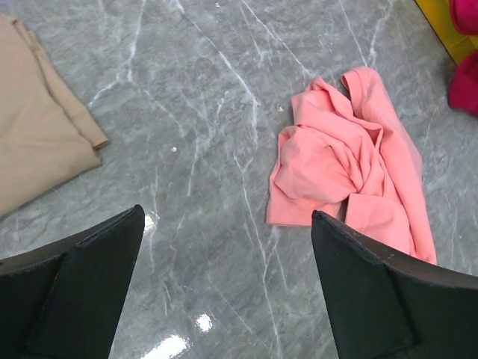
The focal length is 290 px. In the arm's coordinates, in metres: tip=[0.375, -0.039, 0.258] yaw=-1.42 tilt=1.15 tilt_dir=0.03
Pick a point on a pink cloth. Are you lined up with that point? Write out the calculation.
Pink cloth: pixel (349, 149)
Going straight down, the gripper lands at: (187, 240)
Offset right in the picture ~ 0.205 m
Offset up in the picture ~ 0.122 m
Picture right, in the arm's axes = (cos(yaw), sin(yaw)) = (cos(-1.42), sin(-1.42)) = (0.150, -0.989)
Picture up, in the arm's axes = (-sin(yaw), cos(yaw)) = (0.989, 0.150)
Move = offset right * picture right + offset up * picture up = 0.205 * (0.150, -0.989) + 0.122 * (0.989, 0.150) = (0.151, -0.184) m
Target = tip + move = (0.375, -0.039) + (0.151, -0.184) = (0.526, -0.223) m
Distance to move = sqrt(0.151**2 + (-0.184)**2) = 0.238 m
Lined up (within 0.02 m)? 0.238 >= 0.02, so no
